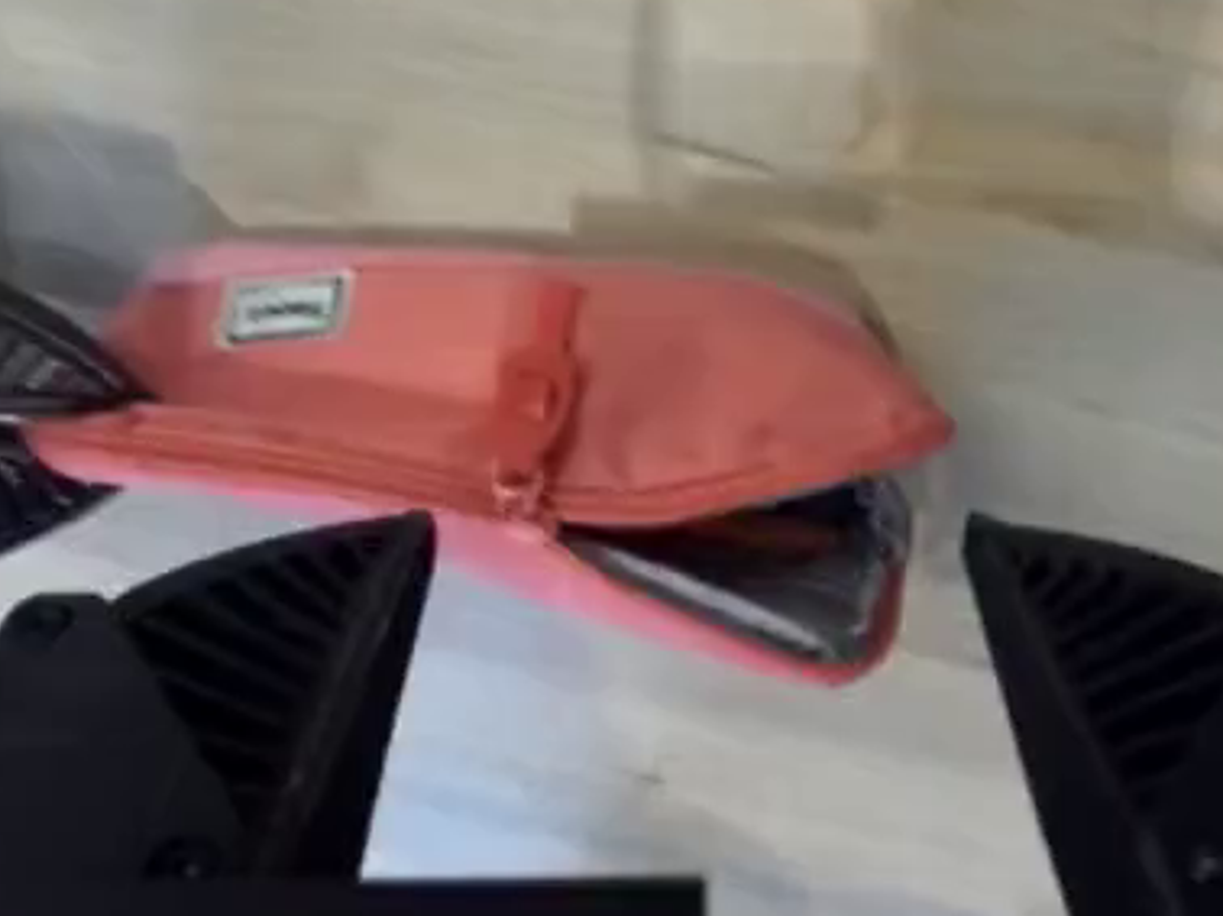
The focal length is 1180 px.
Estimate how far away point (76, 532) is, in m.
0.403
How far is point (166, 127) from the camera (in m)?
0.341
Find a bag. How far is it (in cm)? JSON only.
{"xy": [648, 422], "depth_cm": 27.1}
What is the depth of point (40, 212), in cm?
35.8
